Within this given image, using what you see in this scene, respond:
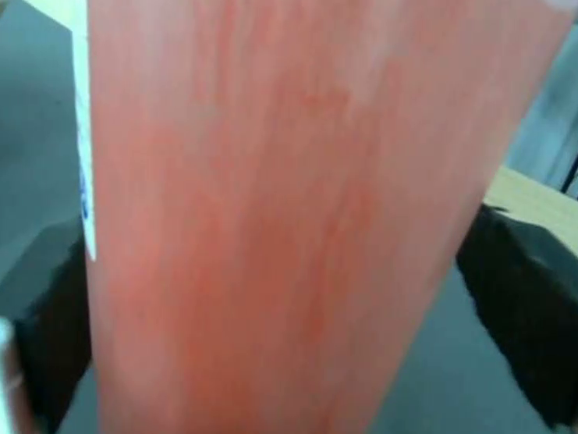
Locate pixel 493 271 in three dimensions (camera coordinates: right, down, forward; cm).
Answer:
(5.5, 1.1, 10.7)

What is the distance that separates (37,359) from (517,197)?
38.3 centimetres

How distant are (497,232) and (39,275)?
11.3 cm

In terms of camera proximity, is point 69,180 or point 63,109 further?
point 63,109

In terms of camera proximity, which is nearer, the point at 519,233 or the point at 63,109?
the point at 519,233

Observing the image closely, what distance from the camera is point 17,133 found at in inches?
8.64

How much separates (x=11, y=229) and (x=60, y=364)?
0.393ft

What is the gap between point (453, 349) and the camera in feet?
0.664

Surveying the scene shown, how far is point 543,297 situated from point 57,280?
11.1cm

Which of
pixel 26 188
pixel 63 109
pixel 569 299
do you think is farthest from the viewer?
pixel 63 109

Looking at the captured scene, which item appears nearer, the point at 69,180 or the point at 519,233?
the point at 519,233

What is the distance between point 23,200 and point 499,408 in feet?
0.800

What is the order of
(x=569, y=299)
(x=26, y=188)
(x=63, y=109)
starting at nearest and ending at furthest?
(x=569, y=299)
(x=26, y=188)
(x=63, y=109)

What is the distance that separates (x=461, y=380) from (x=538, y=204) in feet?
0.753

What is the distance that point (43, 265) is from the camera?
82mm

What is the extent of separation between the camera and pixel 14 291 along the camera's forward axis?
2.99 inches

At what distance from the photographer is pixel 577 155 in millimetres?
2095

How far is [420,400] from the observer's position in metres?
0.174

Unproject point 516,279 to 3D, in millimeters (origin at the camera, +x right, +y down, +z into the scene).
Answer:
(57, 12, 99)

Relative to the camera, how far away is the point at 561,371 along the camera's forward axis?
8.8 centimetres

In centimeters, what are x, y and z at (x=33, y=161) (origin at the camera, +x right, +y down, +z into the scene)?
(-14.8, -2.4, 20.7)

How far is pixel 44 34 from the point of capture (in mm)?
339

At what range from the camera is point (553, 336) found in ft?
0.294
